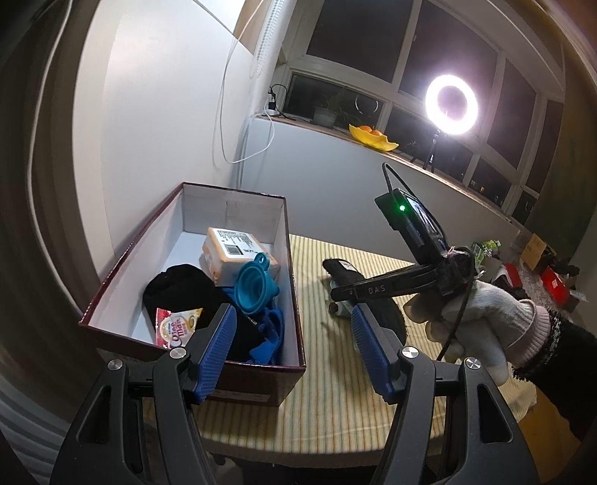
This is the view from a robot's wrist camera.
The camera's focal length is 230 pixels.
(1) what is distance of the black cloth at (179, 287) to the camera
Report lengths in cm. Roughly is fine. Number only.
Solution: 24
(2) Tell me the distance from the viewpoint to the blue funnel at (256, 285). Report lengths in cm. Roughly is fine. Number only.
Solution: 26
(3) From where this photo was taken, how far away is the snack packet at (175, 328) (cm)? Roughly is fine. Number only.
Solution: 19
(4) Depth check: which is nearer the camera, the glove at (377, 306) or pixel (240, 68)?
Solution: glove at (377, 306)
